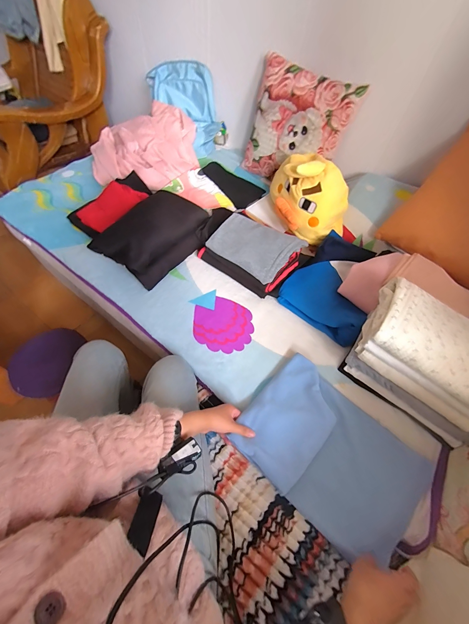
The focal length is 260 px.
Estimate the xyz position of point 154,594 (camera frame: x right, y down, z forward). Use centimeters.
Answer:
(-7.6, 26.8, 24.7)

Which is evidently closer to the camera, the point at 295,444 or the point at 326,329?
the point at 295,444

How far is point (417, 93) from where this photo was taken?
784 millimetres

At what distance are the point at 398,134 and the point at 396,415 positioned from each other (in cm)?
88.5

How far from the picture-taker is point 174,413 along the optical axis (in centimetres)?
44.3

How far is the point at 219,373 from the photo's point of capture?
2.120 feet

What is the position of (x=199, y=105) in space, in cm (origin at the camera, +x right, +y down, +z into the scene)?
(-15.2, -90.3, 113.2)

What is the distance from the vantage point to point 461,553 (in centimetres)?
42.5

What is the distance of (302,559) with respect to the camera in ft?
1.53

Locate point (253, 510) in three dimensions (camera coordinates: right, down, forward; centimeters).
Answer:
(3.6, 38.8, 50.7)

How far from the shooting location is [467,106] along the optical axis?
2.420 ft

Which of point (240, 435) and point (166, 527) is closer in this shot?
point (166, 527)

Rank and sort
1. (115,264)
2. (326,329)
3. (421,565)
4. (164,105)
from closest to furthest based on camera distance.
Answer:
(421,565)
(326,329)
(115,264)
(164,105)

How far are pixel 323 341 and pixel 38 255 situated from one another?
98.1 cm

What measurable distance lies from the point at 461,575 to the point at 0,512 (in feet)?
2.13

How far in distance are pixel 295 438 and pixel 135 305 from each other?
530 millimetres

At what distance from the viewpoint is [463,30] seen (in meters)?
0.66

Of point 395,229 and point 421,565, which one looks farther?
point 395,229

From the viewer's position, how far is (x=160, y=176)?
0.97 m

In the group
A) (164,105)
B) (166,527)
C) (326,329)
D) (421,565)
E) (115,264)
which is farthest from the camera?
(164,105)

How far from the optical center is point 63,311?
1.19m

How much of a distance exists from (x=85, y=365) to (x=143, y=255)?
0.985ft

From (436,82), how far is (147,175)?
94.3cm
